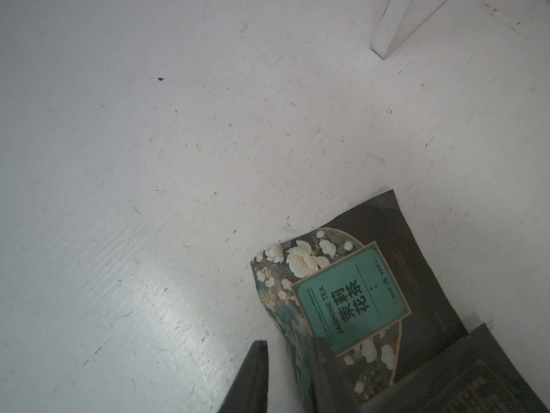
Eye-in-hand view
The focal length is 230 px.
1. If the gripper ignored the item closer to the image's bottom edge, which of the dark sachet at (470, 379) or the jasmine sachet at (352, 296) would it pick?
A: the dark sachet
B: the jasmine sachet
B
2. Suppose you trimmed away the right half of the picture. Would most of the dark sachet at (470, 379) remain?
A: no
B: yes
A
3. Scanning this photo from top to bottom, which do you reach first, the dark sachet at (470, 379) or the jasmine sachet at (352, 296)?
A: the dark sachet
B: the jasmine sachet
B
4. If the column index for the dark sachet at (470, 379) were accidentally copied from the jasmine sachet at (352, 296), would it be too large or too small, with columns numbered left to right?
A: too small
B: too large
A
